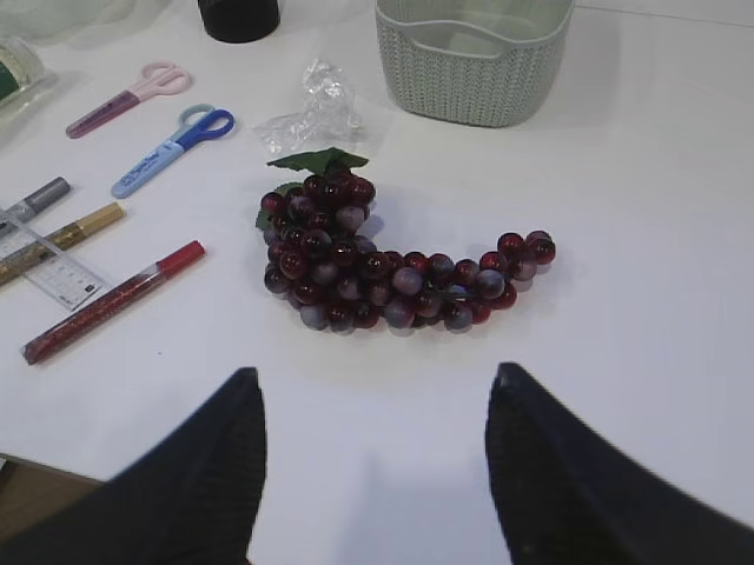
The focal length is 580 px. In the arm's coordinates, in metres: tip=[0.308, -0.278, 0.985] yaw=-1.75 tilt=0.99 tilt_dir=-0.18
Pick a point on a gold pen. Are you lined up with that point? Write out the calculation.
Gold pen: at (68, 236)
Going straight down, the gripper lands at: (366, 531)
Error right in the picture ≈ -0.215 m
Error up in the picture ≈ 0.203 m
Picture right, in the arm's axes = (cos(yaw), sin(yaw)) = (cos(-1.75), sin(-1.75)) = (-0.178, -0.984)
Picture up, in the arm's axes = (-sin(yaw), cos(yaw)) = (0.984, -0.178)
Move = error right * picture right + error up * picture up = -0.215 * (-0.178, -0.984) + 0.203 * (0.984, -0.178) = (0.238, 0.175) m
Goal = tip + move = (0.308, -0.278) + (0.238, 0.175) = (0.546, -0.103) m
Distance to move = sqrt(0.238^2 + 0.175^2) = 0.295 m
Lined up (within 0.02 m)? 0.295 >= 0.02, so no
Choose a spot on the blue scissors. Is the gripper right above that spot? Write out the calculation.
Blue scissors: at (192, 132)
Going straight down, the gripper lands at: (366, 531)
Error right in the picture ≈ -0.146 m
Error up in the picture ≈ 0.318 m
Picture right, in the arm's axes = (cos(yaw), sin(yaw)) = (cos(-1.75), sin(-1.75)) = (-0.178, -0.984)
Picture up, in the arm's axes = (-sin(yaw), cos(yaw)) = (0.984, -0.178)
Move = error right * picture right + error up * picture up = -0.146 * (-0.178, -0.984) + 0.318 * (0.984, -0.178) = (0.339, 0.087) m
Goal = tip + move = (0.308, -0.278) + (0.339, 0.087) = (0.647, -0.191) m
Distance to move = sqrt(0.339^2 + 0.087^2) = 0.350 m
Lined up (within 0.02 m)? 0.350 >= 0.02, so no
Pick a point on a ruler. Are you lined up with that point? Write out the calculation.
Ruler: at (66, 281)
Going straight down, the gripper lands at: (366, 531)
Error right in the picture ≈ -0.207 m
Error up in the picture ≈ 0.164 m
Picture right, in the arm's axes = (cos(yaw), sin(yaw)) = (cos(-1.75), sin(-1.75)) = (-0.178, -0.984)
Picture up, in the arm's axes = (-sin(yaw), cos(yaw)) = (0.984, -0.178)
Move = error right * picture right + error up * picture up = -0.207 * (-0.178, -0.984) + 0.164 * (0.984, -0.178) = (0.198, 0.174) m
Goal = tip + move = (0.308, -0.278) + (0.198, 0.174) = (0.506, -0.104) m
Distance to move = sqrt(0.198^2 + 0.174^2) = 0.264 m
Lined up (within 0.02 m)? 0.264 >= 0.02, so no
